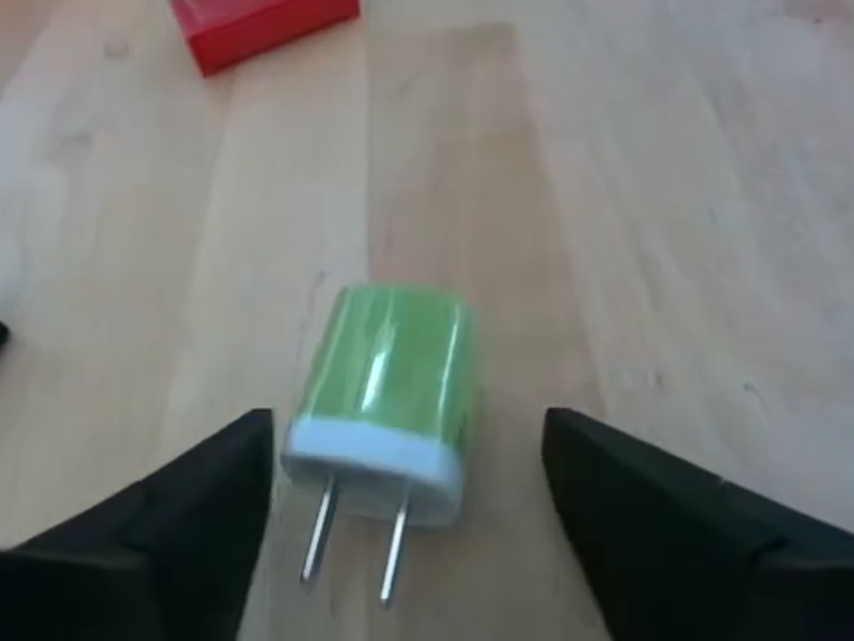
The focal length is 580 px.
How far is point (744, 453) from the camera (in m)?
0.105
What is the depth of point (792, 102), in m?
0.149
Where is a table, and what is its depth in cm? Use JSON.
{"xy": [705, 232], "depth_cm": 13.2}
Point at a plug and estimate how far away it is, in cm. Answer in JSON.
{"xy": [385, 401], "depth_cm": 9.0}
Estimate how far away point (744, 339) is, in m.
0.117
